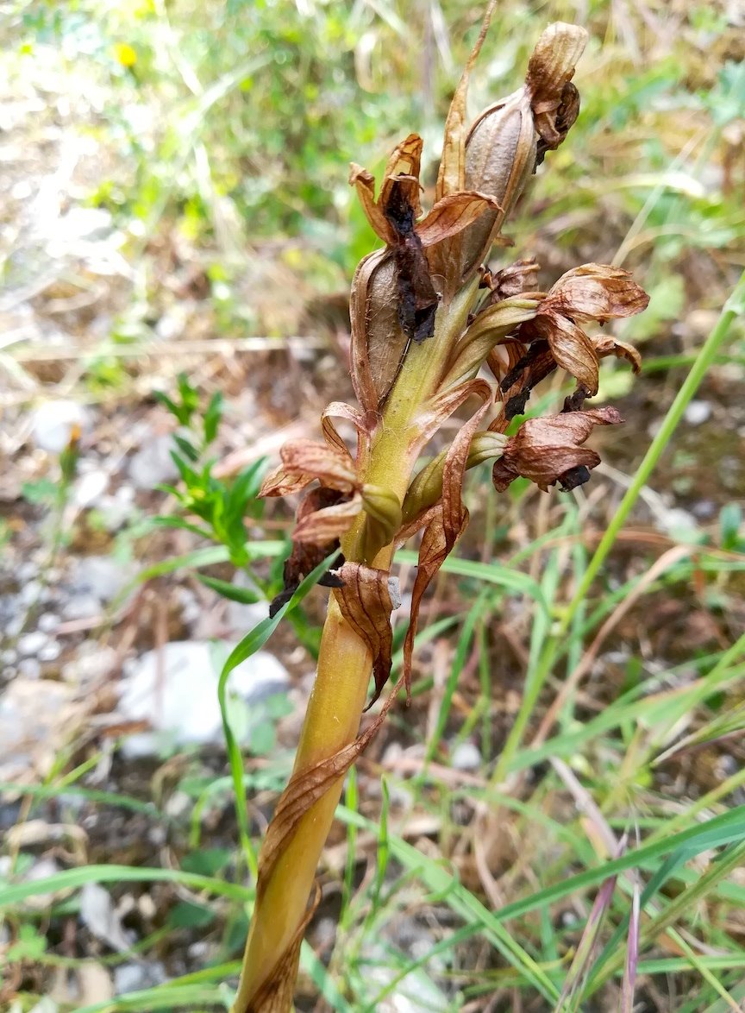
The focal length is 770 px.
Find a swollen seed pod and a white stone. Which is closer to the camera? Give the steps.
Swollen seed pod: at (522, 134), depth ~ 11.4 cm
White stone: at (190, 693), depth ~ 27.2 cm
Compare the depths: 11.4 < 27.2
Answer: swollen seed pod
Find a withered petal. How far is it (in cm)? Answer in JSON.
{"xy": [368, 615], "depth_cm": 11.3}
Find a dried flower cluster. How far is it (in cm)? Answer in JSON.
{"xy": [471, 333], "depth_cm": 11.7}
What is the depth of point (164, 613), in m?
0.305
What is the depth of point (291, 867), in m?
0.122
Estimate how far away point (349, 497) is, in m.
0.107
